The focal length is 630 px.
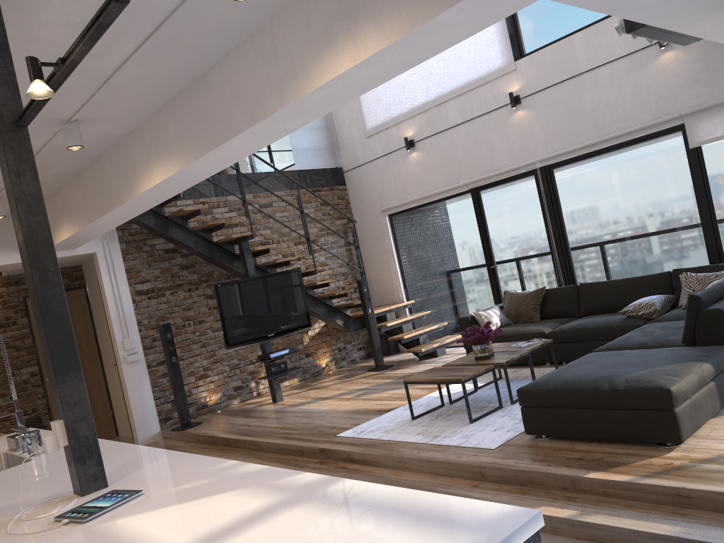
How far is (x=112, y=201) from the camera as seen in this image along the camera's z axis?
199 inches

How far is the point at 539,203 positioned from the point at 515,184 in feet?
1.29

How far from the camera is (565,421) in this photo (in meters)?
3.86

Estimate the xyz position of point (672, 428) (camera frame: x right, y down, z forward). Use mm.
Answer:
(1674, 794, 3385)

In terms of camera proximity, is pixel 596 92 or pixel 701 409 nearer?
pixel 701 409

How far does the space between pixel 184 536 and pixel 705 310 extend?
3694 mm

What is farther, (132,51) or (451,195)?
(451,195)

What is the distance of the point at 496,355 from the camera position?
5.40 m

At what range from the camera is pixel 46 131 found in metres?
4.18

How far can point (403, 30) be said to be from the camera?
2588 mm

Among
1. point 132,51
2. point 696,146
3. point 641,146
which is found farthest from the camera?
point 641,146

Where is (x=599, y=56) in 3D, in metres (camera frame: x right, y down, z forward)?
(2.48, -2.34, 6.53)

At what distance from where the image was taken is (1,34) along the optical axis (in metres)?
2.37

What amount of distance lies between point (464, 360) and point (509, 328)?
1.36m

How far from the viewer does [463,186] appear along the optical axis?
8070 millimetres

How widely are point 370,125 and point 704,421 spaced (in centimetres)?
657

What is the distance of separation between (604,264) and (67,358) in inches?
236

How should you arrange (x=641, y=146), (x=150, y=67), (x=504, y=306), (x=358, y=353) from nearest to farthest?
(x=150, y=67), (x=641, y=146), (x=504, y=306), (x=358, y=353)

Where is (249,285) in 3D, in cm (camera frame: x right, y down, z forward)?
(-130, 6, 721)

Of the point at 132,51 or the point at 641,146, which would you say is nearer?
the point at 132,51

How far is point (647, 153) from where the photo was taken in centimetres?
643

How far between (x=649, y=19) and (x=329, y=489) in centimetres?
219

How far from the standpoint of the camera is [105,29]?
1.74 m
